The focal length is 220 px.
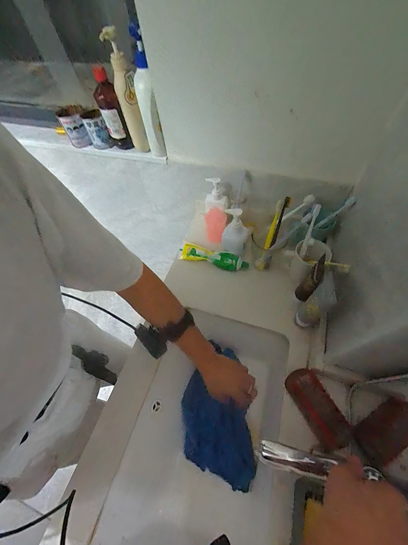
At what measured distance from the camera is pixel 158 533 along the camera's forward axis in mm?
401

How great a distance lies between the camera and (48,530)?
363 mm

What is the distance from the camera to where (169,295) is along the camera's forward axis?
0.388m

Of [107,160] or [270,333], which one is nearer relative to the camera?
[270,333]

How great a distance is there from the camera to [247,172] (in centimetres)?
59.5

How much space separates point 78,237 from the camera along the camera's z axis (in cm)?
26.0

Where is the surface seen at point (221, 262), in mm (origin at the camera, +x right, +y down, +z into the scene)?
(50, -27, 611)

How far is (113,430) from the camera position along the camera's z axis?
1.584 ft

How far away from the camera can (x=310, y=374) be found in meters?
0.436

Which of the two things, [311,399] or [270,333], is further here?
[270,333]

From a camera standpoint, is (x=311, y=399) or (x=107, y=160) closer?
(x=311, y=399)

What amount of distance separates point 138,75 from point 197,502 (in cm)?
92.7

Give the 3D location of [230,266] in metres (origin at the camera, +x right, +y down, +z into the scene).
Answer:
(0.072, -0.015, 0.606)

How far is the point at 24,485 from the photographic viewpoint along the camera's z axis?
1.222 feet

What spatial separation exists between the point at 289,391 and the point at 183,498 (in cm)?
30.6

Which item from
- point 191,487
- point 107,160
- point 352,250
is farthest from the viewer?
point 107,160

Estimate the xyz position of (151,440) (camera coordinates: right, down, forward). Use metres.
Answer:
(-0.118, 0.374, 0.492)

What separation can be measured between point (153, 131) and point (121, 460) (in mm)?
769

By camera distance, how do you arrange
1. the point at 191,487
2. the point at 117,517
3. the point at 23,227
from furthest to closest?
the point at 191,487
the point at 117,517
the point at 23,227

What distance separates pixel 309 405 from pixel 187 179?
62.7cm

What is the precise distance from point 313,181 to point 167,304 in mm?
462

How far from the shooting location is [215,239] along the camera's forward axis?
741mm

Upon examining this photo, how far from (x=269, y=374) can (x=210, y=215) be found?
0.476 m
